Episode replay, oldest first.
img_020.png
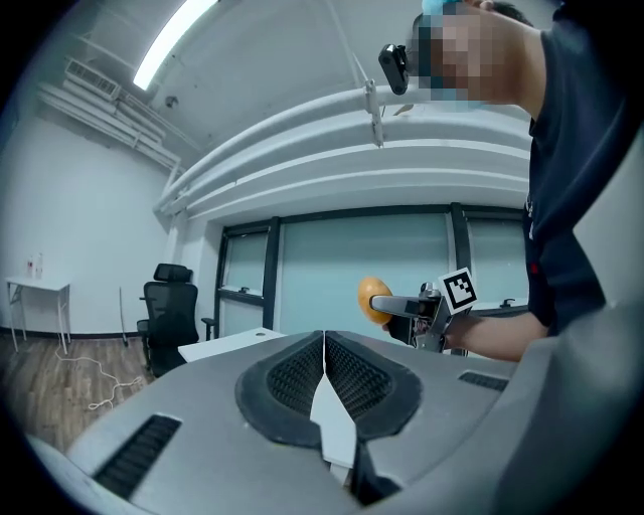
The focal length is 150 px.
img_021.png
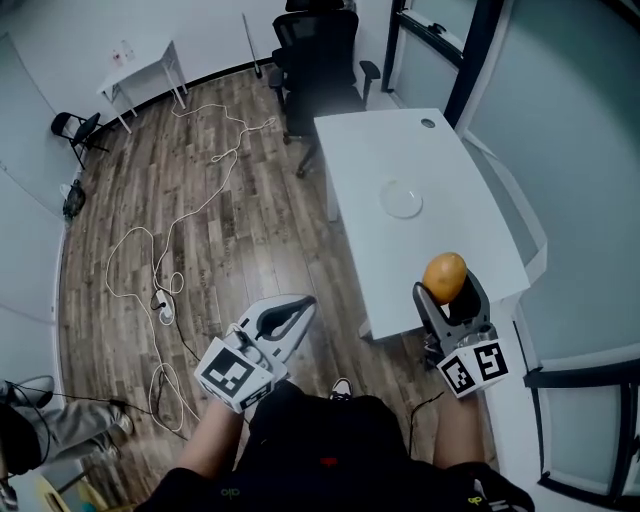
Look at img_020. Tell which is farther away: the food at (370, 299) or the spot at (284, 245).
The spot at (284, 245)

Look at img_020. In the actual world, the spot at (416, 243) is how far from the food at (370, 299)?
Approx. 3.8 ft

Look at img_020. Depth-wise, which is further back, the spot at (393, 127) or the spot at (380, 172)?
The spot at (380, 172)

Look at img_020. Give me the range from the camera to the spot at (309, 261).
Approx. 4.8 ft

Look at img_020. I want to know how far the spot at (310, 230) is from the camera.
Approx. 5.0 ft

